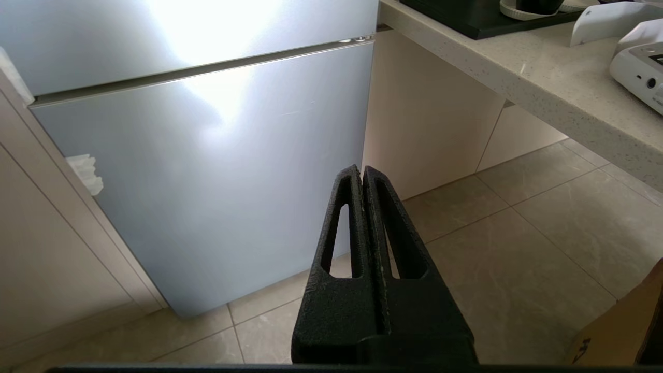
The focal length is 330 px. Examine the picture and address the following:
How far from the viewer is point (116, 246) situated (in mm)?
831

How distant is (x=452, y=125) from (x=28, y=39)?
3.322 feet

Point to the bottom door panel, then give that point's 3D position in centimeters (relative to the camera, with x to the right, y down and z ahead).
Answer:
(207,182), at (-26.8, -0.4, 72.1)

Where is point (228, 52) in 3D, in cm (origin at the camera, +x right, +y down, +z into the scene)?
(-17.8, -22.4, 57.6)

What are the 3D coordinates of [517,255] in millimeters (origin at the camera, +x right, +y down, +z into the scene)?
(645, 252, 1179)

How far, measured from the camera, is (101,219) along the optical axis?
0.765 m

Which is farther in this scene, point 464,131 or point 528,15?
point 464,131

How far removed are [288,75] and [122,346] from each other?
3.067 feet

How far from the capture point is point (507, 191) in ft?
4.492

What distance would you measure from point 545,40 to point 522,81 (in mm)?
148

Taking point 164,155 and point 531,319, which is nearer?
point 164,155

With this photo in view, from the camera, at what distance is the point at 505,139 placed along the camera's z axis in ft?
4.175

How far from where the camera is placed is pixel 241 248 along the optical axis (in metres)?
0.903

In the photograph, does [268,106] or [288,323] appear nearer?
[268,106]

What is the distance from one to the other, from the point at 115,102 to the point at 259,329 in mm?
753

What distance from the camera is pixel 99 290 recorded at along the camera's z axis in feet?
2.957

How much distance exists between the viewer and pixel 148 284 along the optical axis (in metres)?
0.960

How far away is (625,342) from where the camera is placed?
0.721 metres
